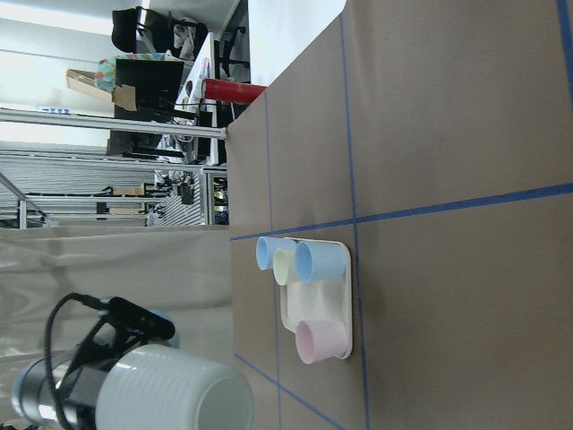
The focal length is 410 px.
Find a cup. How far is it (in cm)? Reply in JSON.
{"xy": [320, 339], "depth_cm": 72.4}
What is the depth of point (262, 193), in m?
1.181
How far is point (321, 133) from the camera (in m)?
0.861
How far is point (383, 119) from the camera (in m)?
0.674
